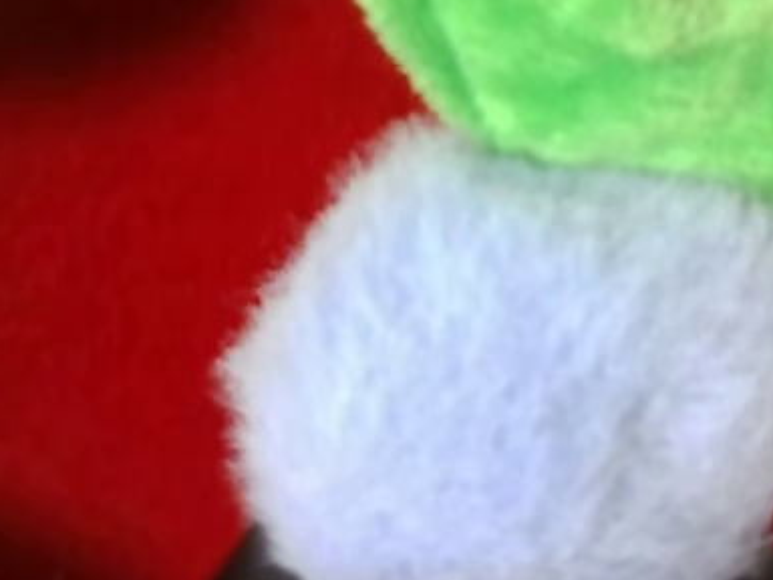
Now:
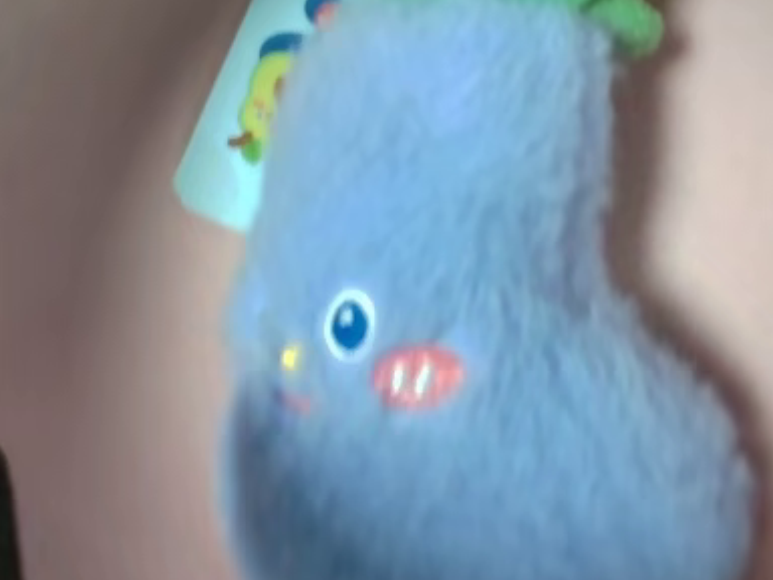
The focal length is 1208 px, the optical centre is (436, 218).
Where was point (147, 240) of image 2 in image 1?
out of view
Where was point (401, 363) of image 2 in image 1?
out of view
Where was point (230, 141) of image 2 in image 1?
out of view
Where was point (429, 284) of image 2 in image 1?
out of view
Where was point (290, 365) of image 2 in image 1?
out of view
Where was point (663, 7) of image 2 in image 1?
out of view
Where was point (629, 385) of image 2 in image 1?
out of view
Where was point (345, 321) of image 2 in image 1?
out of view
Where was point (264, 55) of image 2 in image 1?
out of view
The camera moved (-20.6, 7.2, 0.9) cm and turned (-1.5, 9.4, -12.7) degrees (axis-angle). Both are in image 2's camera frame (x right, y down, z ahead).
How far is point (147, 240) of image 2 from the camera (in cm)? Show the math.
Match in image 1: out of view, so can't triangulate
Depth ≈ 19.8 cm
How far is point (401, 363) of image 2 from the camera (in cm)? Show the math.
Match in image 1: out of view, so can't triangulate
Depth ≈ 14.9 cm
